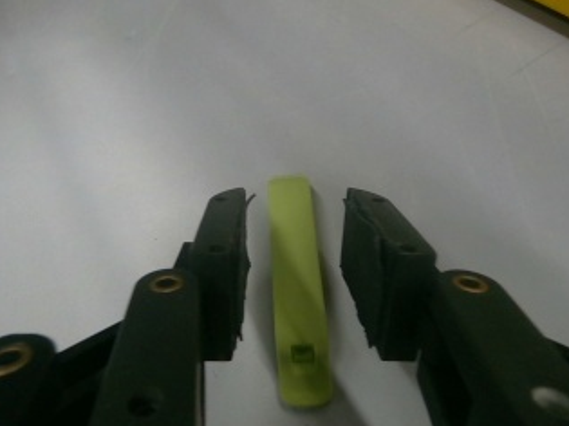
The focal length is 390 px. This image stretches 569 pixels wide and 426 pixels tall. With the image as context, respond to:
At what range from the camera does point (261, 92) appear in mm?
157

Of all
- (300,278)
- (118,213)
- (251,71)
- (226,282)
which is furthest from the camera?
(251,71)

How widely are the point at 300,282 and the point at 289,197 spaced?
28 mm

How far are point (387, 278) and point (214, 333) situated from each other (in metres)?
0.034

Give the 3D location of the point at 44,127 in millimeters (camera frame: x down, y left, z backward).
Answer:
(-35, 97, -153)

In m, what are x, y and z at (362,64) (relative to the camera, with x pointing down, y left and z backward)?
(-0.061, -0.032, -0.162)

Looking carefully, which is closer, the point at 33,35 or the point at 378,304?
the point at 378,304

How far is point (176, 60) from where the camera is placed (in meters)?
0.169

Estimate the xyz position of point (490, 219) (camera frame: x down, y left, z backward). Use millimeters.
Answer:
(2, -65, -127)

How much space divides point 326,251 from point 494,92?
0.092 m

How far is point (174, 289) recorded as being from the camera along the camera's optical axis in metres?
0.067

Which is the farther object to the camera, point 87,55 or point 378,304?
point 87,55

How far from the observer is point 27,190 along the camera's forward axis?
0.138 metres

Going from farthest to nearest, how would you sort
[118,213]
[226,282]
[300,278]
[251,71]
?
[251,71] → [118,213] → [300,278] → [226,282]

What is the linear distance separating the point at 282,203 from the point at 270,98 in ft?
0.178

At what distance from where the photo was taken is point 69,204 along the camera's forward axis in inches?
5.30

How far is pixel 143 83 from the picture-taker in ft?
0.532

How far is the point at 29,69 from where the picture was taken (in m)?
0.170

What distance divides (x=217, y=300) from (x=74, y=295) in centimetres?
7.1

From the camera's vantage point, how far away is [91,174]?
141mm

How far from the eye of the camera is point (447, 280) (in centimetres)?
7.1

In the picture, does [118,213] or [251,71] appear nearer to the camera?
[118,213]

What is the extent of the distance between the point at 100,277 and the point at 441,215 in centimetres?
11.0
